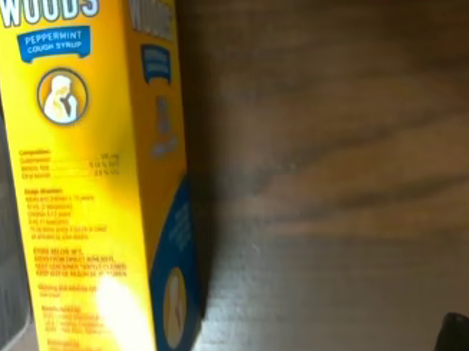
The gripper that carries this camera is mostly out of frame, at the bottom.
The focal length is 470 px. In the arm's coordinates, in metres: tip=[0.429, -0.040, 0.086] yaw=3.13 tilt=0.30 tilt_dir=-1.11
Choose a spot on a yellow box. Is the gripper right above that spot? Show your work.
Yellow box: at (82, 9)
Going straight down, the gripper lands at: (238, 226)
Error right in the image ≈ -0.040 m
Error up in the image ≈ 0.075 m
Image right, in the arm's axes = (cos(yaw), sin(yaw)) = (cos(3.13), sin(3.13)) = (-1.000, 0.012)
Image up, in the arm's axes = (-sin(yaw), cos(yaw)) = (-0.012, -1.000)
Move = error right · image right + error up · image up = -0.040 · (-1.000, 0.012) + 0.075 · (-0.012, -1.000) = (0.039, -0.075) m
Target = tip + move = (0.429, -0.040) + (0.039, -0.075) = (0.468, -0.115) m
Length of the move = √(0.039² + (-0.075)²) = 0.085 m
Lined up (within 0.02 m)? 0.085 ≥ 0.02, so no
